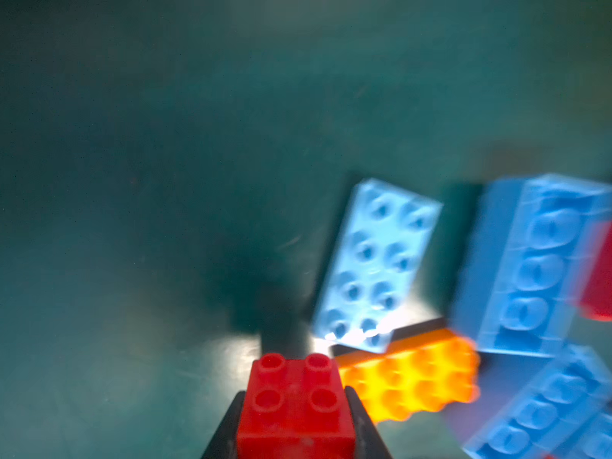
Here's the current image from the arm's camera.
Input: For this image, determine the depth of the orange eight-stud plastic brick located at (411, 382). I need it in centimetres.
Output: Its depth is about 11.8 centimetres.
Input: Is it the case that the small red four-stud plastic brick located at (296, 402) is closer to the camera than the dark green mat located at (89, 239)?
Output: Yep.
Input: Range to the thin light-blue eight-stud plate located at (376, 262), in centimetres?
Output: 10.6 centimetres or so.
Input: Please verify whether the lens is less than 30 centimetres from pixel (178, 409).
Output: Yep.
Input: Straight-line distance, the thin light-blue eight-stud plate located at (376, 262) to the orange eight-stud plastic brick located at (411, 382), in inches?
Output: Just about 2.3 inches.
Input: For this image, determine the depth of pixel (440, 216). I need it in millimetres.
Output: About 117 millimetres from the camera.
